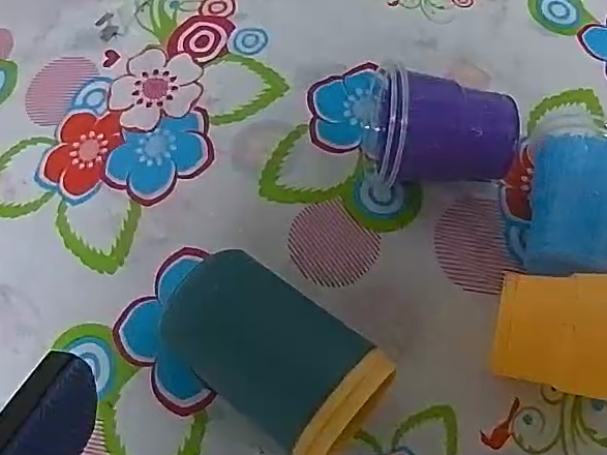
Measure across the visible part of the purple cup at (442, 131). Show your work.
Real size ≈ 6.0 cm
Endpoints: (430, 183), (455, 81)
Size in pixels = √((455 − 430)² + (183 − 81)²) = 105 px
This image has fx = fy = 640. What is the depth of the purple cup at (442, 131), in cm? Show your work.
Depth = focal length × real size ÷ size in pixels = 640 × 6.0 ÷ 105 = 36.6 cm
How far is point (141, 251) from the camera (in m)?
0.368
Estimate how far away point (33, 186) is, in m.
0.391
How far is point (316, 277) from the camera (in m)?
0.361
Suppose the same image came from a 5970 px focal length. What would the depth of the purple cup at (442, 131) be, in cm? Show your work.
Depth = focal length × real size ÷ size in pixels = 5970 × 6.0 ÷ 105 = 341.1 cm
